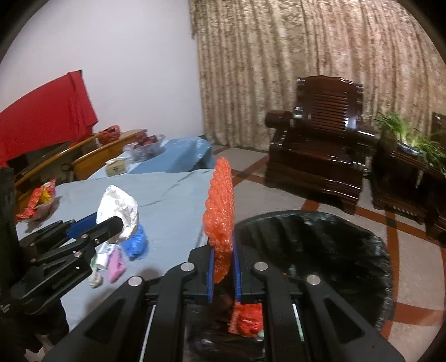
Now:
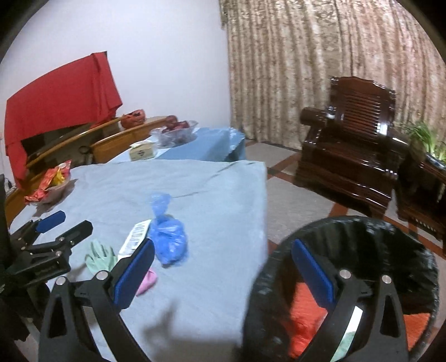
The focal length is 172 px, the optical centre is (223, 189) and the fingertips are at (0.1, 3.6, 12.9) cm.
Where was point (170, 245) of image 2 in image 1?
[133, 242]
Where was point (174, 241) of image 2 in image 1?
[136, 239]
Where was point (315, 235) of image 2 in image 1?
[250, 230]
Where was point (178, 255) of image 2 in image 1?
[139, 250]
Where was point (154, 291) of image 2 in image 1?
[123, 278]
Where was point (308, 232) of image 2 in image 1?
[241, 227]
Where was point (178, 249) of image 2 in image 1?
[139, 245]
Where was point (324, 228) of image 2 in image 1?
[257, 223]
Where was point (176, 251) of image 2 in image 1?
[137, 247]
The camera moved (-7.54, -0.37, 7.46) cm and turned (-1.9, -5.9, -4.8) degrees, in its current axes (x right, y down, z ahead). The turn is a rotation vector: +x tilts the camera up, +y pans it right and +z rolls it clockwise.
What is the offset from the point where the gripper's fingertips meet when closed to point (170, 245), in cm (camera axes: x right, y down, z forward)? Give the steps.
Match in image 1: (133, 242)
Lens distortion: too large to triangulate
Depth ≈ 24.9 cm
Right of the camera ≈ -8.1 cm
Down from the camera ≈ 8.7 cm
From the fingertips = (right, down, depth) - fingertips = (-8.1, 8.7, 24.9) - (0.1, 3.6, 12.9) = (-8.2, 5.1, 12.0) cm
Is that point where the fingertips would close? no
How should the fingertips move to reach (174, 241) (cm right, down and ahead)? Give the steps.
Match in image 1: (136, 239)
Lens distortion: too large to triangulate
Depth ≈ 25.4 cm
Right of the camera ≈ -7.6 cm
Down from the camera ≈ 8.1 cm
From the fingertips = (right, down, depth) - fingertips = (-7.6, 8.1, 25.4) - (0.1, 3.6, 12.9) = (-7.7, 4.5, 12.5) cm
Is that point where the fingertips would close? no
